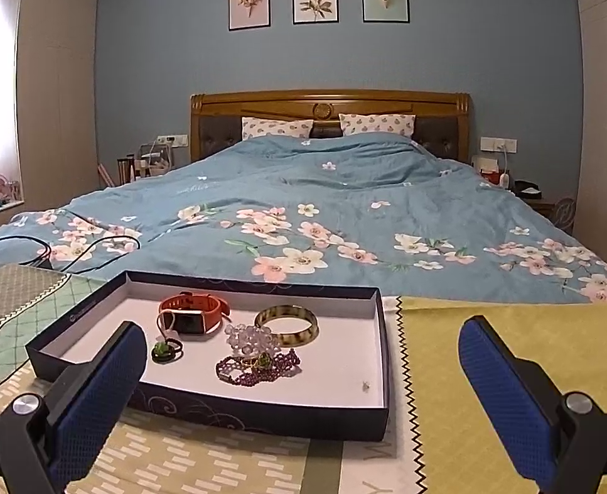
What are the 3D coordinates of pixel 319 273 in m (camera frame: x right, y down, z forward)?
(0.027, 0.047, 0.675)

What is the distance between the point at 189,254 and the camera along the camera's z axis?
69.8cm

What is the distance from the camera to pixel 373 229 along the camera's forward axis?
3.300 ft

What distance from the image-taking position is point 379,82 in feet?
7.328

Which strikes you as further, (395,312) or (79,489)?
(395,312)

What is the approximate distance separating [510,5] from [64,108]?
3215 millimetres

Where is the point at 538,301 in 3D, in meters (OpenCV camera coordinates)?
(0.398, 0.099, 0.565)

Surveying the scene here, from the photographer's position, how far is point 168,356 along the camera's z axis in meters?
0.324

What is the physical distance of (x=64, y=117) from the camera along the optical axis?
2.343 meters

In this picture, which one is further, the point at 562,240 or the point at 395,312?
the point at 562,240

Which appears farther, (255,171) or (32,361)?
(255,171)

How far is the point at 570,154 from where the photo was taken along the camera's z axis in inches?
83.17

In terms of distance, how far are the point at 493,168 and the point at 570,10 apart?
130.7 centimetres

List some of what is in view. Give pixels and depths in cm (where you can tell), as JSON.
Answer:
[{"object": "gold bangle", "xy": [287, 323]}, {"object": "purple bead string", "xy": [258, 374]}, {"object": "green ring", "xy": [162, 351]}, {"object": "orange watch", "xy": [193, 313], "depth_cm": 35.8}, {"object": "shallow dark box", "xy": [198, 401], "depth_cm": 24.4}]

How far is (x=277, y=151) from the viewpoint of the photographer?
6.712 ft

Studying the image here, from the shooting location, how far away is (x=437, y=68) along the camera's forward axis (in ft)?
6.994

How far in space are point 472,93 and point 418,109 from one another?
403 millimetres

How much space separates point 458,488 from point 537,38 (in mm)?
2694
